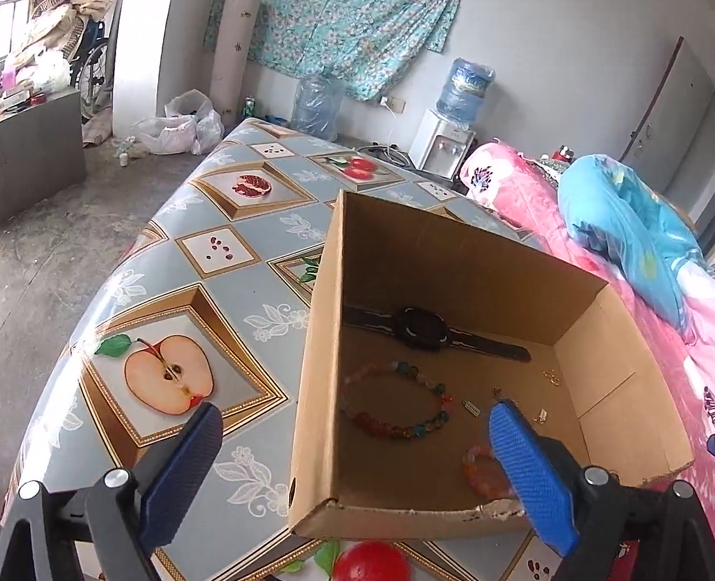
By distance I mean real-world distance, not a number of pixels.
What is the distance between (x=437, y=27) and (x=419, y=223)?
2.073 metres

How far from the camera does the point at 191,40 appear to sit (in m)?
1.384

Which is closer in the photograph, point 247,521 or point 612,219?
point 247,521

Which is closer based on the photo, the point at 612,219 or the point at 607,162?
the point at 612,219

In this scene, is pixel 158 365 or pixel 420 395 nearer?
pixel 158 365

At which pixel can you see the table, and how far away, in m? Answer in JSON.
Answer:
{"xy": [218, 313], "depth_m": 0.281}

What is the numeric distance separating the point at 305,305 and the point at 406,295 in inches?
3.72

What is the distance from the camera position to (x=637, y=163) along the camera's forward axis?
191.2cm

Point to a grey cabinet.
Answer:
[21,159]

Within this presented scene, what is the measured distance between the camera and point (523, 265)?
30.6 cm

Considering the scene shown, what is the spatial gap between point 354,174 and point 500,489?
495 millimetres

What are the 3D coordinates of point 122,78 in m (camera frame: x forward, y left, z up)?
(1.211, 1.162, 1.079)

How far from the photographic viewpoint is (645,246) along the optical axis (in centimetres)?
48.3

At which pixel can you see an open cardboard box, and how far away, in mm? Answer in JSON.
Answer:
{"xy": [447, 233], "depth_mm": 287}

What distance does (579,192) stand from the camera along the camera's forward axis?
0.560m

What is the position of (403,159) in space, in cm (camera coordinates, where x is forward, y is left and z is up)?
(212.5, -29.4, 84.0)

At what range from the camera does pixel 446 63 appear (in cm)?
177.7

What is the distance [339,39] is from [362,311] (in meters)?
2.015

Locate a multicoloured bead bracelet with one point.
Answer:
(395, 399)

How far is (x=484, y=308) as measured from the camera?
34.1 cm

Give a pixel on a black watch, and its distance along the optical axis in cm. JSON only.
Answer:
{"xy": [424, 329], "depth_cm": 31.9}

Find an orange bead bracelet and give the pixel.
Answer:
[481,465]

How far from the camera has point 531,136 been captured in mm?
2039
